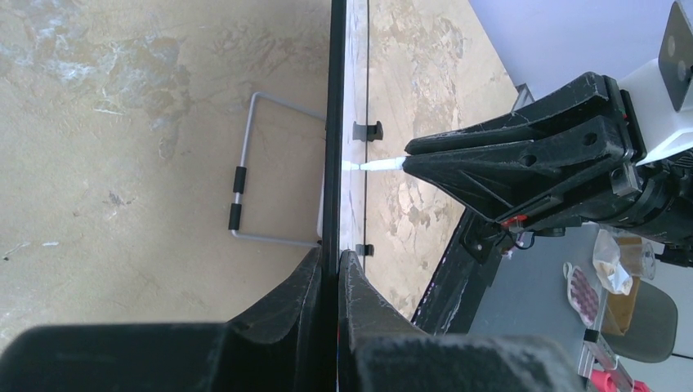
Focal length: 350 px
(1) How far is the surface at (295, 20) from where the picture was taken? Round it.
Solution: 41 cm
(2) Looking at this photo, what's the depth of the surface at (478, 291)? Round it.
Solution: 58 cm
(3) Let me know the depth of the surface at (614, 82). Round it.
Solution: 20 cm
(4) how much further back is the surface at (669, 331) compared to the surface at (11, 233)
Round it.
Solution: 104 cm
